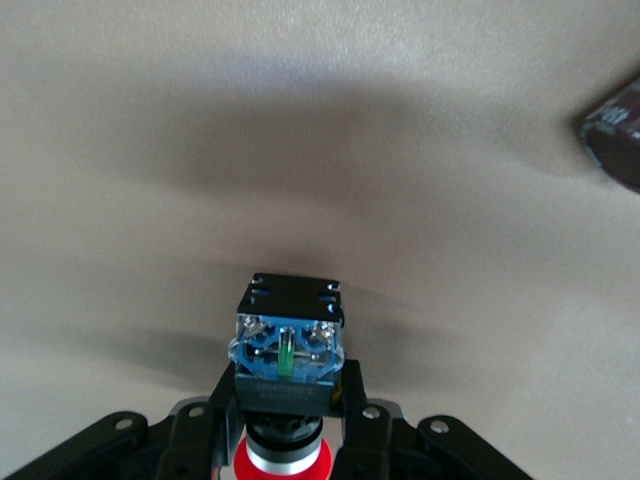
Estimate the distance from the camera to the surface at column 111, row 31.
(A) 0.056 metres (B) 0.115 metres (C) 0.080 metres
(B) 0.115 metres
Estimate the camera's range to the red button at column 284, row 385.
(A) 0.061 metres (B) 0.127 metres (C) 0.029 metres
(B) 0.127 metres
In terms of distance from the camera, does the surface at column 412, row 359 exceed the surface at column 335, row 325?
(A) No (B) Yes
(B) Yes
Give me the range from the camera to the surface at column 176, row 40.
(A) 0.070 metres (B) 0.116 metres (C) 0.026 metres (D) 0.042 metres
(B) 0.116 metres
